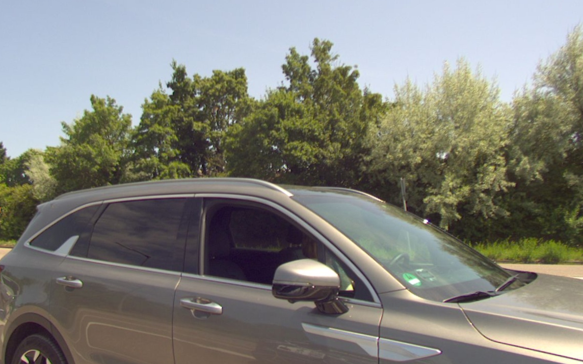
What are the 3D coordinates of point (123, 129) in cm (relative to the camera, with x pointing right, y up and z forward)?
(-999, 311, 2940)

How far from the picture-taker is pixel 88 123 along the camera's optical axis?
27870 mm

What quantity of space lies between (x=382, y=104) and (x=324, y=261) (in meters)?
24.0

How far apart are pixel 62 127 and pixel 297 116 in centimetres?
1428

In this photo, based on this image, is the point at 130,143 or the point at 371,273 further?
the point at 130,143

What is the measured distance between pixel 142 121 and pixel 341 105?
1133 cm

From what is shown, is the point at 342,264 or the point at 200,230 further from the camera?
the point at 342,264

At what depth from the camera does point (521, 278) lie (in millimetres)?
2548

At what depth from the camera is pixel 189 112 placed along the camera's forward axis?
30847mm

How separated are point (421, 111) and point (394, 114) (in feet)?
6.67

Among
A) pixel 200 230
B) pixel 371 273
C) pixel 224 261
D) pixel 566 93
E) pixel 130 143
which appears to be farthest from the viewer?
pixel 130 143

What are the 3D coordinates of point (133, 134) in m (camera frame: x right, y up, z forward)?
(-9.72, 2.91, 30.59)

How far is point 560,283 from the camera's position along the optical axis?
2.80 m

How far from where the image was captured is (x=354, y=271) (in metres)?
3.41

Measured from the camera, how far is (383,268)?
3.64m

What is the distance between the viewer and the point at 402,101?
24.8m

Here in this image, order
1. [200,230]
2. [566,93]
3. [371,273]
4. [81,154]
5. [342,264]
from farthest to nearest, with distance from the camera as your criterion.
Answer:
1. [81,154]
2. [566,93]
3. [371,273]
4. [342,264]
5. [200,230]

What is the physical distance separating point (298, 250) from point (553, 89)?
24305 mm

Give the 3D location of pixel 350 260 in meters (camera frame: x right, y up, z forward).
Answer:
(0.38, -0.51, 3.48)

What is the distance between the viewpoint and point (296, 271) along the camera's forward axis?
4.01m

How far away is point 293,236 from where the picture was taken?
3.48 metres

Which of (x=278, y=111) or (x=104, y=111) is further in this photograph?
(x=104, y=111)

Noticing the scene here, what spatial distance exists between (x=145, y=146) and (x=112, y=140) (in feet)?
13.9
